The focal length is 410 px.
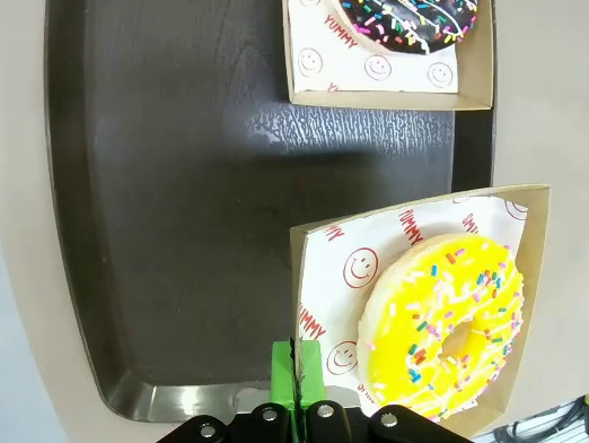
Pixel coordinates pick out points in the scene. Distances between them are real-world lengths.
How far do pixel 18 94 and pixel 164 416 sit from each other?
25.7 centimetres

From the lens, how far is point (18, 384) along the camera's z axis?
0.915 ft

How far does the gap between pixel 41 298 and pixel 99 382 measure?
77 mm

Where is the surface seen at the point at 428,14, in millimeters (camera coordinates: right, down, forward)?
(75, -119, 204)

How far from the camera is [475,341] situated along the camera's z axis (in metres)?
0.164

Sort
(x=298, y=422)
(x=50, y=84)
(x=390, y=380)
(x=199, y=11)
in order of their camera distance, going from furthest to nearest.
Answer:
(x=199, y=11) → (x=50, y=84) → (x=390, y=380) → (x=298, y=422)

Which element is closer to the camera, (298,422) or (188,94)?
(298,422)

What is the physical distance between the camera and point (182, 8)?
0.738 feet

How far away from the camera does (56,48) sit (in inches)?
8.01

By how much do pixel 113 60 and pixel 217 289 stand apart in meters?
0.168

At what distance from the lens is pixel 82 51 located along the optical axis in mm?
222

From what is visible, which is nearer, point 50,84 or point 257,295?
point 50,84

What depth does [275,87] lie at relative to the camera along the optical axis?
24.6 centimetres

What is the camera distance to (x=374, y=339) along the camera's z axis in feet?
0.476

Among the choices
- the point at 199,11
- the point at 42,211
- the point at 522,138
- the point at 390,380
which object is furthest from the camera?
the point at 522,138

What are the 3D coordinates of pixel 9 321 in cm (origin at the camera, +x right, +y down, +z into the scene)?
(-22.9, 7.8, 26.4)

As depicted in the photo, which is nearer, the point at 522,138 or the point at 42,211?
the point at 42,211

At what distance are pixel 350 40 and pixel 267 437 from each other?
0.227 metres

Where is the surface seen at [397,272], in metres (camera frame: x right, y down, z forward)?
(0.038, 0.019, 0.146)

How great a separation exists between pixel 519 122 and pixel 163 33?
263 mm

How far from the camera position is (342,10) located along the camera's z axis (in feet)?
0.692

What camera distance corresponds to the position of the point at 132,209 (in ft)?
0.834

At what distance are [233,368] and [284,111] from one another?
190 mm
